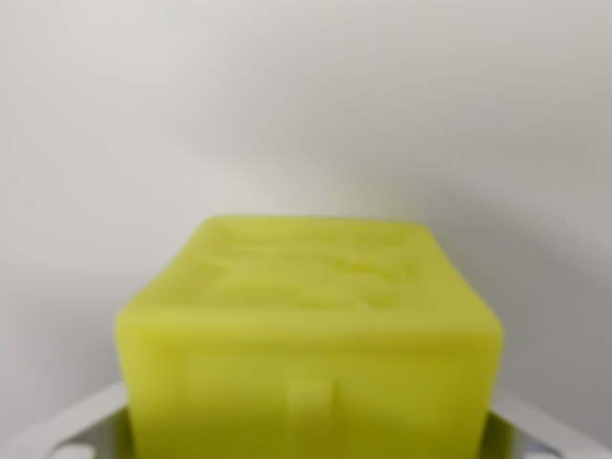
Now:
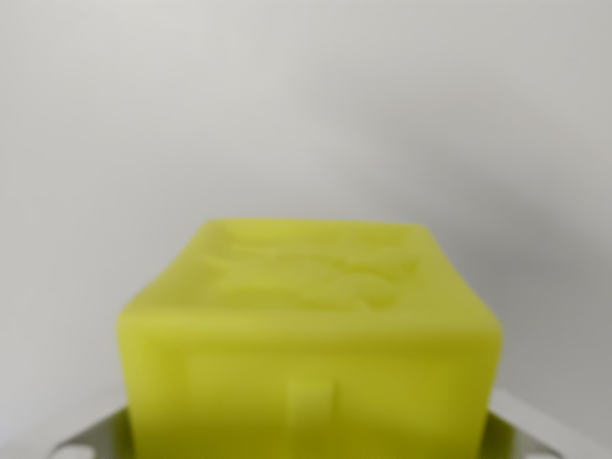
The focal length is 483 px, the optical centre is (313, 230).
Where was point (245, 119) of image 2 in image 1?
[118, 164]
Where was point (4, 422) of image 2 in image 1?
out of view
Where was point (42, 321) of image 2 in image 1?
out of view
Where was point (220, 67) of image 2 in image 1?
[36, 19]
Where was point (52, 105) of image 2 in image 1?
out of view
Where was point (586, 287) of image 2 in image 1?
out of view
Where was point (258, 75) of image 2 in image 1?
[148, 40]
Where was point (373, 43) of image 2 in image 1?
out of view
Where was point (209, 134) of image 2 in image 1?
[24, 205]
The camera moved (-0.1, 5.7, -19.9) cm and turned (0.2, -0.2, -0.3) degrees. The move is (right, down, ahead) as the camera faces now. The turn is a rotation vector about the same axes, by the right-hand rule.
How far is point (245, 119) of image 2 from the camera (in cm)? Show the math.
Match in image 1: (118, 164)
Lens distortion: small
With the camera's turn undone = (118, 164) rotated by (-0.2, 0.2, 0.3) degrees = (120, 165)
Shift in x = 120 - 245 = -125 px
Pixels from centre = 120 - 313 = -193 px
Depth = (focal length * move right - pixels from centre * move ahead) / shift = (483 * (-0.1) - (-193) * (-19.9)) / (-125) = (-48.3 - 3840.7) / (-125) = -3889 / (-125) = 31.1 cm
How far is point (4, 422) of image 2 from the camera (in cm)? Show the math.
Match in image 1: out of view, so can't triangulate
Depth by eye ≈ 37.2 cm
